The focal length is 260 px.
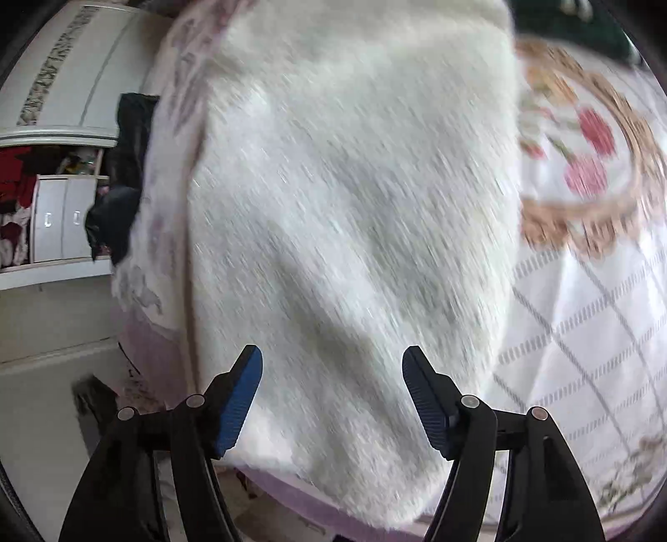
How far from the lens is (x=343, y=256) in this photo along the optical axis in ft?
0.719

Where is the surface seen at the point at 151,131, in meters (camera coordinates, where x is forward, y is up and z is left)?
(0.444, 0.389, 0.463)

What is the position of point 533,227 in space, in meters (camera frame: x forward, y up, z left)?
(0.144, 0.042, -0.150)

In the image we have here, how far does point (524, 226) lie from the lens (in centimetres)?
14.8

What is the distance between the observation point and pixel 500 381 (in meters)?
0.166

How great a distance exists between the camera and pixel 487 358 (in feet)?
0.562

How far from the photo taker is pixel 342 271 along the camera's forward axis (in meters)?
0.220

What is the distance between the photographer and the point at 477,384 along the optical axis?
0.175 meters

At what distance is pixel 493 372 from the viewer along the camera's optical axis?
169mm

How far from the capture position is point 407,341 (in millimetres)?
201
